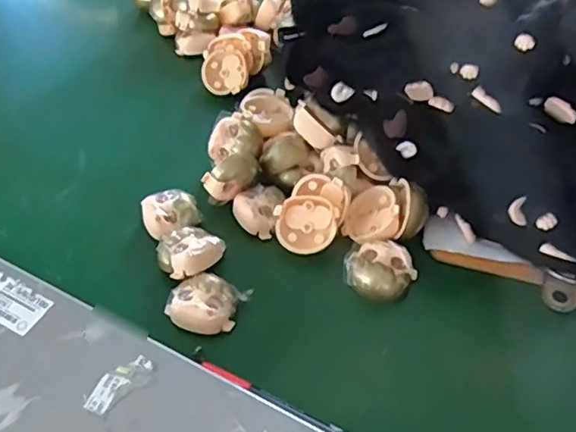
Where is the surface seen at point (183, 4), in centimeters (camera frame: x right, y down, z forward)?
(-11.3, -22.8, 63.3)

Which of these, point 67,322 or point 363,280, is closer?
point 67,322

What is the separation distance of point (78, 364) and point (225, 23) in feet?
1.386

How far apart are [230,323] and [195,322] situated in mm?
26

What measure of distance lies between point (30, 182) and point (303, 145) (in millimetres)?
251

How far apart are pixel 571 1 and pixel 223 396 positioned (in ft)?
1.138

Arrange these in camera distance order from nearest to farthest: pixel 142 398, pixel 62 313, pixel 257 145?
pixel 142 398 < pixel 62 313 < pixel 257 145

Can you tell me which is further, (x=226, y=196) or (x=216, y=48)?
(x=216, y=48)

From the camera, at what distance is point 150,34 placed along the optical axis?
67.5 cm

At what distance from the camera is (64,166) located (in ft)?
1.768

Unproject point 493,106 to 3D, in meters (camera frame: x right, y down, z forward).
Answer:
(0.151, -0.081, 0.440)

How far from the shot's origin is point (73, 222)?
491mm

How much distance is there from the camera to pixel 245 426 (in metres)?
0.358

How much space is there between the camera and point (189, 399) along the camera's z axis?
37.1cm

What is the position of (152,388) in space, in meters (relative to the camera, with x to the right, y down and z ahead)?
(-0.087, 0.111, 0.375)

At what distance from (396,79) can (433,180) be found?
3.53 inches

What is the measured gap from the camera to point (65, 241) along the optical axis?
0.476 metres

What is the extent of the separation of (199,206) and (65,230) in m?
0.113

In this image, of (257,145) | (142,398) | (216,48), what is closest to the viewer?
(142,398)

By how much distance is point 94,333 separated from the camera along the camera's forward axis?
0.400 meters

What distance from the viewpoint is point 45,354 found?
386 millimetres

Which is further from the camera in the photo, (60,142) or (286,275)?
(60,142)

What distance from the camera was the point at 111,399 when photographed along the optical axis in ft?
1.207
